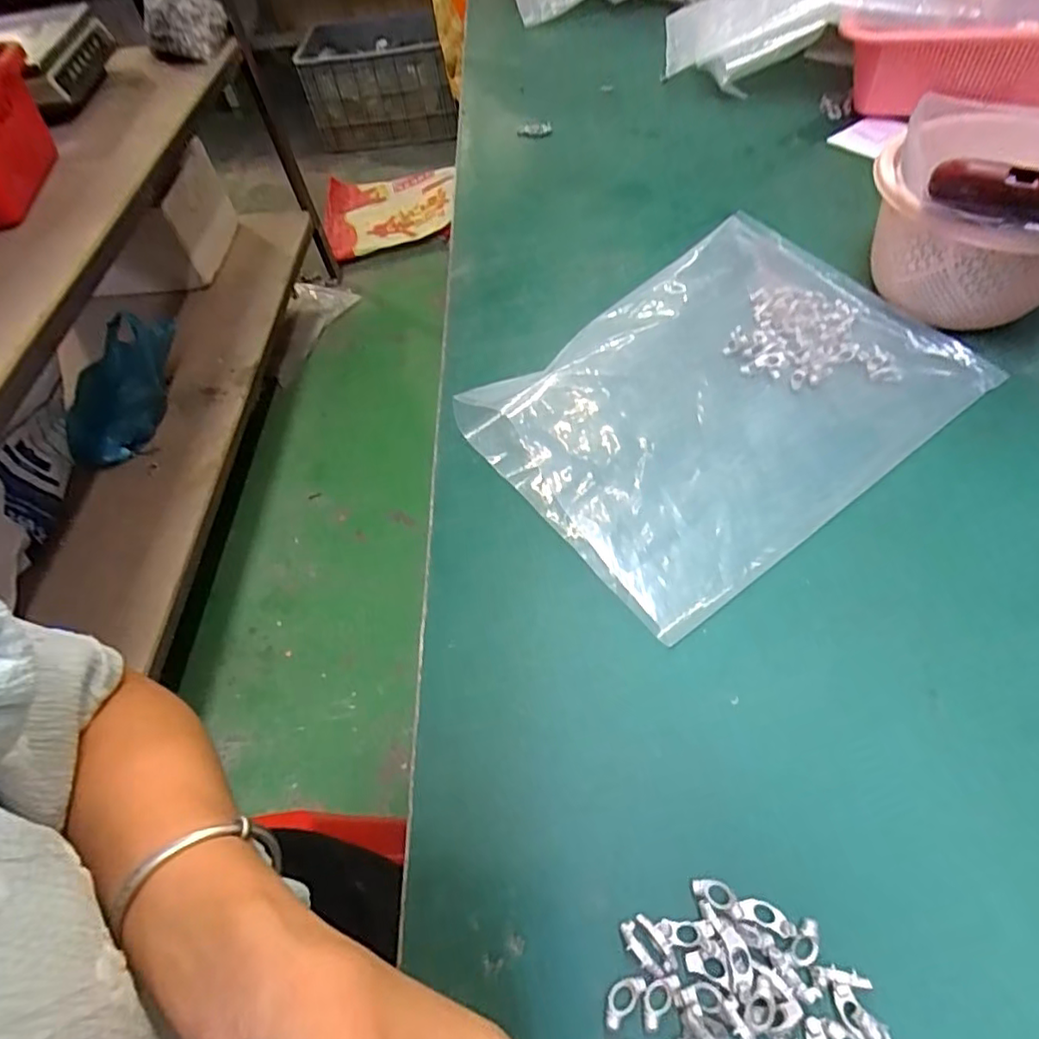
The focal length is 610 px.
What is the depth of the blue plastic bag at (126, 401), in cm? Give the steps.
Endpoints: (142, 318), (95, 471)
Physical size ≈ 30.7 cm
Size in the image = √((142 − 95)² + (471 − 318)²) = 160 px
Distance = focal length × physical size / size in the image = 610 × 30.7 / 160 = 117.0 cm
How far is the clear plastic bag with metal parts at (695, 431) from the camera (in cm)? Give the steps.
Endpoints: (559, 535), (868, 288)
Physical size ≈ 24.5 cm
Size in the image = √((868 − 559)² + (535 − 288)²) = 396 px
Distance = focal length × physical size / size in the image = 610 × 24.5 / 396 = 37.7 cm
